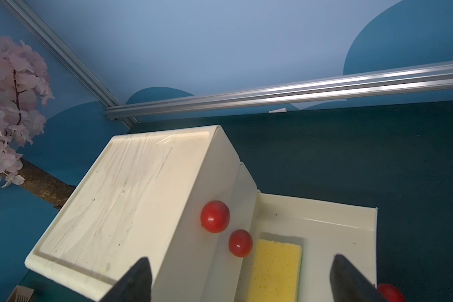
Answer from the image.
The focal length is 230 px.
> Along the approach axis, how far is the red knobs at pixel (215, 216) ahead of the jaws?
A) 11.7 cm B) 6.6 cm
A)
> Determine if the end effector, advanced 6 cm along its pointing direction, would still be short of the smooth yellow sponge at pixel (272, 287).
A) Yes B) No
A)
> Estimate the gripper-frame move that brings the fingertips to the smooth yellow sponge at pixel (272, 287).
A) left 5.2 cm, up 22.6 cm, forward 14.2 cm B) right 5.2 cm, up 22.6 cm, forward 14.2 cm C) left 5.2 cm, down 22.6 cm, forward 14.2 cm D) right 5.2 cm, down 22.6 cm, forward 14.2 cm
D)
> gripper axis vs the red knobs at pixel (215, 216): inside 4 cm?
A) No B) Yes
A)
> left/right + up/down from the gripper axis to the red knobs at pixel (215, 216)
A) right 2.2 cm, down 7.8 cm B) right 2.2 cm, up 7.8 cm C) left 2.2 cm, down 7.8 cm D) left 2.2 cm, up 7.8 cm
C)
